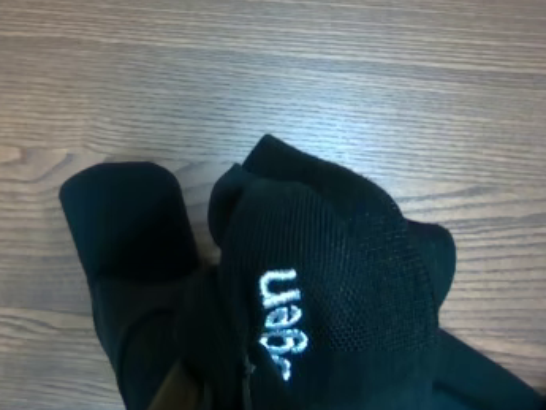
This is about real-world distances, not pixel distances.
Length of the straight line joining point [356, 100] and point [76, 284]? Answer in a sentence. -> Point [356, 100] and point [76, 284] are 26.3 cm apart.
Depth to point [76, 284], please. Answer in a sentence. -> Seen from the camera, point [76, 284] lies at a depth of 38.7 cm.
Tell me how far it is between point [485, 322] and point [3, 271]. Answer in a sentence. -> A string stretched from point [485, 322] to point [3, 271] would measure 37.8 cm.
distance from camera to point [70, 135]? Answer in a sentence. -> The estimated depth of point [70, 135] from the camera is 38.8 cm.
